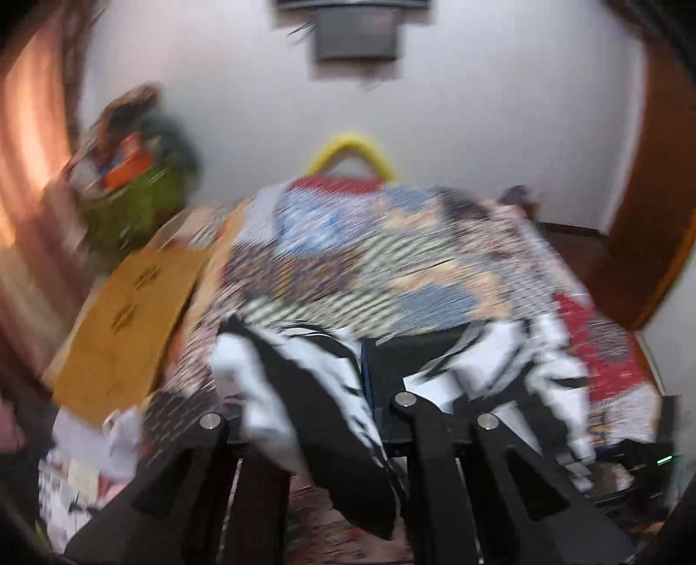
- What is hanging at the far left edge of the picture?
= A curtain
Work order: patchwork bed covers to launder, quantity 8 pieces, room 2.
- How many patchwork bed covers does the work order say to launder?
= 8 pieces
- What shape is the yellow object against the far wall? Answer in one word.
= Arch
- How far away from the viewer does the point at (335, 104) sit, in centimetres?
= 110.8
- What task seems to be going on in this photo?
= A gripper seems to be handling a black and white cloth over a bed, perhaps to fold it.
